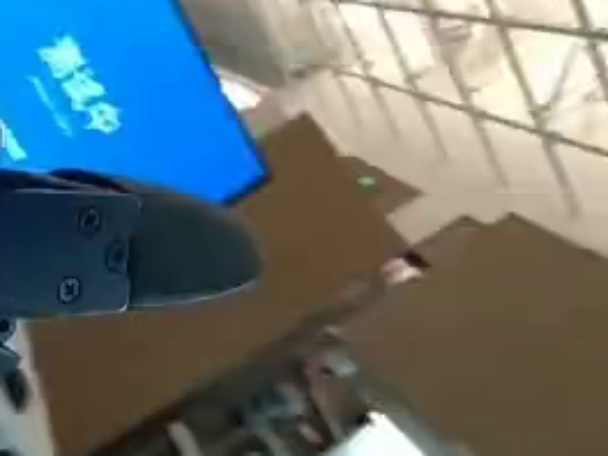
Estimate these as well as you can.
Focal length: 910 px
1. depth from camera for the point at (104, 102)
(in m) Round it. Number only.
1.2
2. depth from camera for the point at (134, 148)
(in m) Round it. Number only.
1.2
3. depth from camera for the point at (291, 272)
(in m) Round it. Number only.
3.6
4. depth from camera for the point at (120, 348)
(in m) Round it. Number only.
3.4
